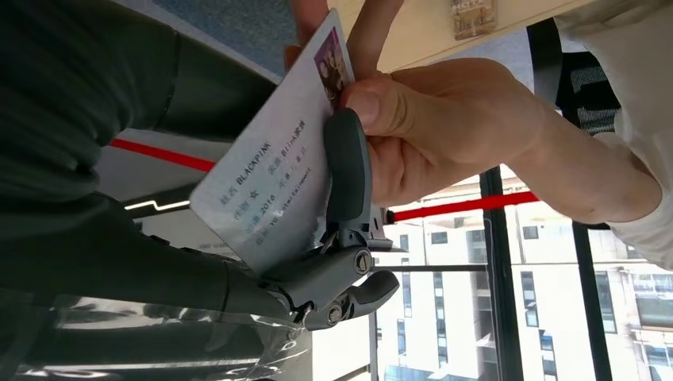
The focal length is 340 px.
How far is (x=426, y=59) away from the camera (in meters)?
0.537

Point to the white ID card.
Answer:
(271, 190)

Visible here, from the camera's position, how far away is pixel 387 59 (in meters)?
0.533

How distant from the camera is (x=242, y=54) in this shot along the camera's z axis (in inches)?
65.52

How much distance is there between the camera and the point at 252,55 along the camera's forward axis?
168.3 cm
